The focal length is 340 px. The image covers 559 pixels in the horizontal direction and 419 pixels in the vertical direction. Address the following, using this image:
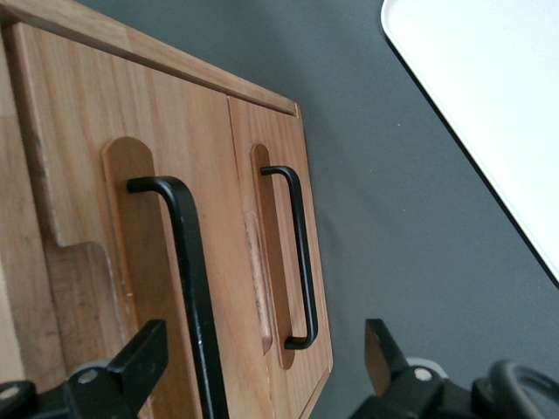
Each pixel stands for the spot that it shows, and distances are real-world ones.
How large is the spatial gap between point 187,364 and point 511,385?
161 millimetres

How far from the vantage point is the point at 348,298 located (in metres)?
0.424

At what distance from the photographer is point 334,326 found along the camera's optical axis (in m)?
0.439

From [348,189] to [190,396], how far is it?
283 mm

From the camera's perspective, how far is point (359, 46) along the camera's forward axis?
37.2cm

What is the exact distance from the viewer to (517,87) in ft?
1.040

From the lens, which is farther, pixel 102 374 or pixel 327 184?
pixel 327 184

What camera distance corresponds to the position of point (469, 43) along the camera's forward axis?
0.327 m

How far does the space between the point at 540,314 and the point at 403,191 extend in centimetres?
18.3

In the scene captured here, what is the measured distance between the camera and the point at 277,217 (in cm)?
32.3

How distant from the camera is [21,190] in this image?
0.411 feet

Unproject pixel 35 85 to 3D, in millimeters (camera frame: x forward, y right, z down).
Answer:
(134, -100, -50)

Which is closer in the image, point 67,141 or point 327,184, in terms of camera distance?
point 67,141

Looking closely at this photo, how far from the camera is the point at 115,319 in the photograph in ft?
0.519

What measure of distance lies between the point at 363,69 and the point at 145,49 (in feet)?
0.847

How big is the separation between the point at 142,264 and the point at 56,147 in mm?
67

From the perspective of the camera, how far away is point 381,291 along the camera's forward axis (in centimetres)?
40.6

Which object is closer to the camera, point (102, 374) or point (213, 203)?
point (102, 374)

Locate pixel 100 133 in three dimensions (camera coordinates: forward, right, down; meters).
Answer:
(0.159, -0.087, -0.037)

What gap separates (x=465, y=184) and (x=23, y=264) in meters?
0.369

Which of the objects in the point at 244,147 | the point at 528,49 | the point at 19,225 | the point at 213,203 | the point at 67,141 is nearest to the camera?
the point at 19,225

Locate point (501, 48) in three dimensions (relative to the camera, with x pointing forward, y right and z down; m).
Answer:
(0.317, 0.208, -0.154)

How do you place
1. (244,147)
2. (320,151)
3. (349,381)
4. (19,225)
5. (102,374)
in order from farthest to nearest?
(349,381) → (320,151) → (244,147) → (19,225) → (102,374)
